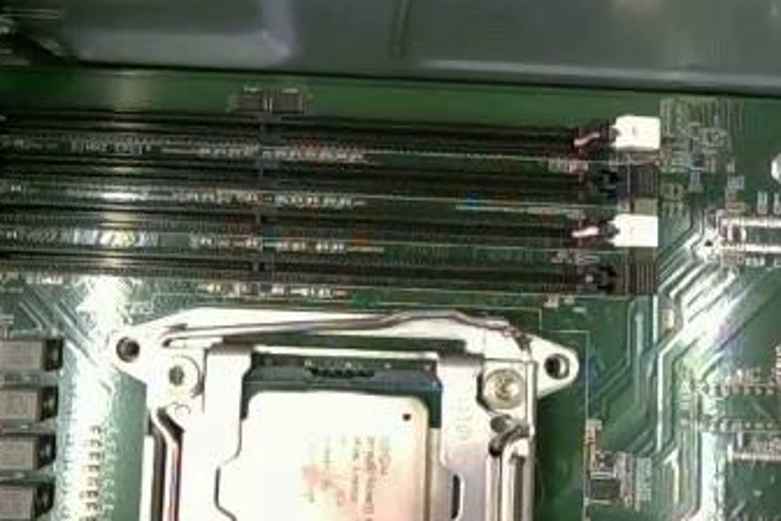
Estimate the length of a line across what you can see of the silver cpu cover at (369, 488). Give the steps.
True size ≈ 8.2 cm
Edges: (144, 484), (533, 491)
Apparent size = sqrt((533 - 144)^2 + (491 - 484)^2) = 389 px
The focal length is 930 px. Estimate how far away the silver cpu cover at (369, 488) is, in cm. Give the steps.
Distance from the camera = focal length * true size / apparent size = 930 * 8.2 / 389 = 19.6 cm
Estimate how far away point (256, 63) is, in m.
0.21
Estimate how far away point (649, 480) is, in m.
0.20
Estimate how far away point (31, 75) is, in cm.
20.7
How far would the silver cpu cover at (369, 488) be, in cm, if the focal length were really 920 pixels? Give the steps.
Distance from the camera = focal length * true size / apparent size = 920 * 8.2 / 389 = 19.4 cm
